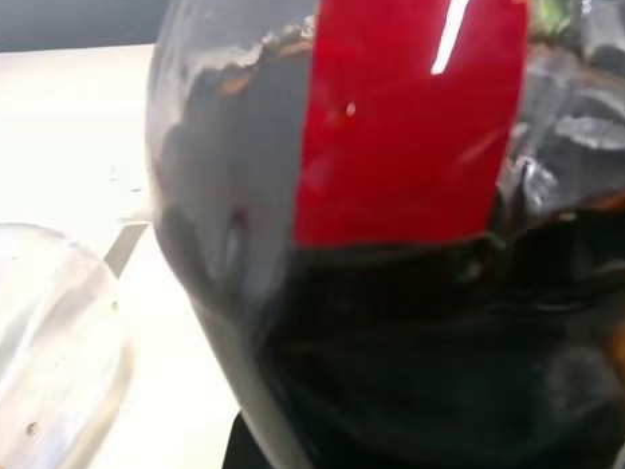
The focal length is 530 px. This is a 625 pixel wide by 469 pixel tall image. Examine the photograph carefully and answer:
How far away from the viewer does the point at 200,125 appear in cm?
12.5

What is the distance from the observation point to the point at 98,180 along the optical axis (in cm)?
34.5

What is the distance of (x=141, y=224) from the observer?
0.961ft

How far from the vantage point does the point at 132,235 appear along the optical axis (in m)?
0.285

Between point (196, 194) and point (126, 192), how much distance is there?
8.72 inches

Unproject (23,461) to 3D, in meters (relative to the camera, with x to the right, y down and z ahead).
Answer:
(-0.088, 0.070, 0.165)

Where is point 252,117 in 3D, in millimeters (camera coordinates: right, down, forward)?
(-13, -26, 119)

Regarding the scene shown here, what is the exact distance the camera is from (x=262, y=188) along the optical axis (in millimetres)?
116

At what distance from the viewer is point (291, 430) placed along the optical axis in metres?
0.080

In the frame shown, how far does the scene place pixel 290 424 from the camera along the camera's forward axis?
83 mm

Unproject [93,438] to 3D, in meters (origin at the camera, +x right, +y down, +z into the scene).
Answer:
(-0.074, 0.069, 0.181)

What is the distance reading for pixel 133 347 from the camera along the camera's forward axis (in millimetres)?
216

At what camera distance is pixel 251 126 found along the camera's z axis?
0.119m
